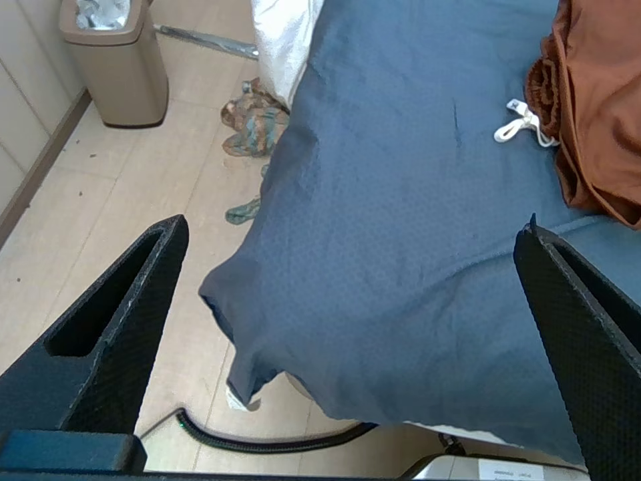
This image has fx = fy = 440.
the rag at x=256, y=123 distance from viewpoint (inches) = 39.9
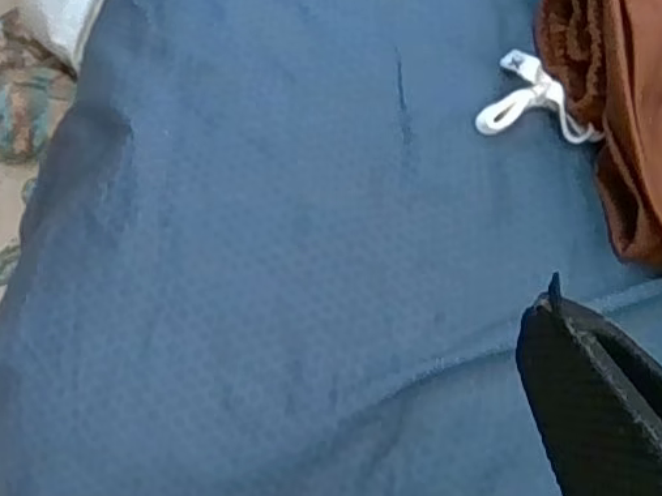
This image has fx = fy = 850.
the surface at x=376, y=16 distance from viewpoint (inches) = 21.1
